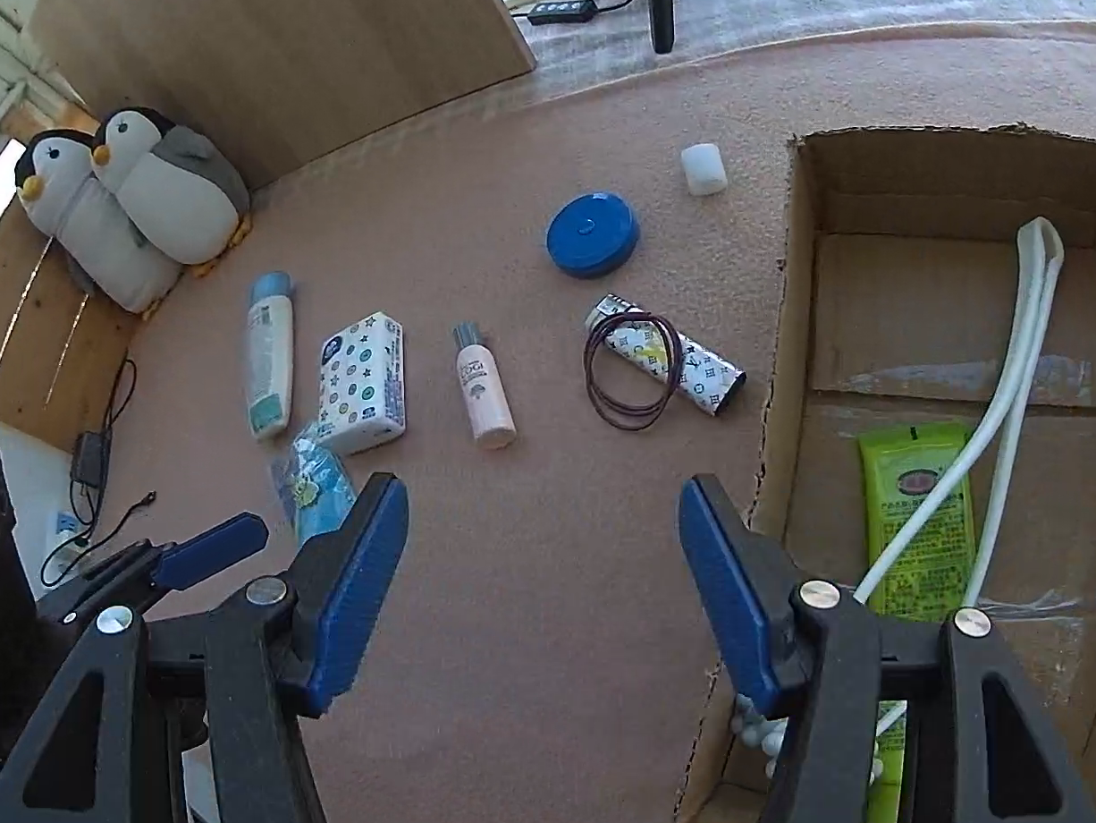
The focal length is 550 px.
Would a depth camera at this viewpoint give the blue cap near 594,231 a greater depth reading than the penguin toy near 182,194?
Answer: no
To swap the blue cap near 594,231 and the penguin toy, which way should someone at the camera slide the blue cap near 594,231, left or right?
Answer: left
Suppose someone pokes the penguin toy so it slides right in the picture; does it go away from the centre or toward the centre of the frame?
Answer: toward the centre
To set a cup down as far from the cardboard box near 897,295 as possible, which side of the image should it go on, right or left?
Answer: left
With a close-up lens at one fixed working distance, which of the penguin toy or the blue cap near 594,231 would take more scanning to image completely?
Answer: the penguin toy
